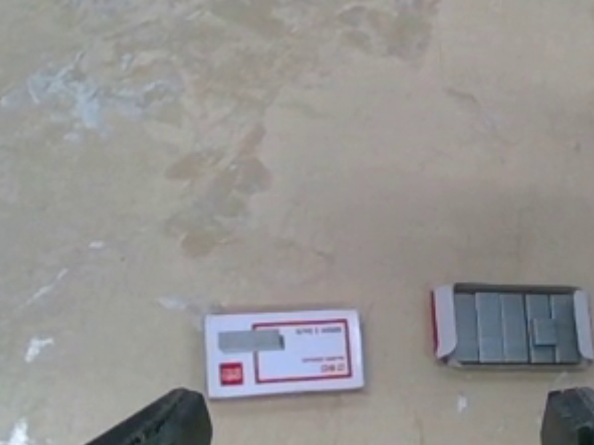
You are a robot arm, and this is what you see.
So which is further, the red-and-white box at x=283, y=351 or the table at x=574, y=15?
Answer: table
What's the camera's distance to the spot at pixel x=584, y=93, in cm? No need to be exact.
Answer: 47
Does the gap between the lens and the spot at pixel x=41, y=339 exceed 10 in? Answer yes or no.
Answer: yes
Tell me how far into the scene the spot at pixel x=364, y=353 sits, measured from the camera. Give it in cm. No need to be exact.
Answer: 40
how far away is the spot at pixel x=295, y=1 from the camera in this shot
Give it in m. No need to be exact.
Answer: 0.46
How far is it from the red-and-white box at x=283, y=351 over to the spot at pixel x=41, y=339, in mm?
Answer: 103
